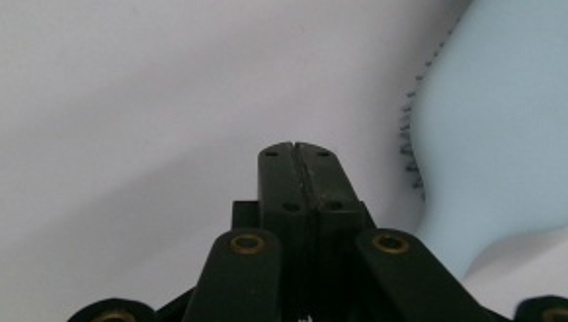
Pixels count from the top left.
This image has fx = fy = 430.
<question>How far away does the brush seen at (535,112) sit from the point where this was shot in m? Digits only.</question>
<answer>0.139</answer>
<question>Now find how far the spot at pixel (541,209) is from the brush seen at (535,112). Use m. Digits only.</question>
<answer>0.031</answer>
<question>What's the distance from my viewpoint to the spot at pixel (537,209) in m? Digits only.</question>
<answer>0.139</answer>
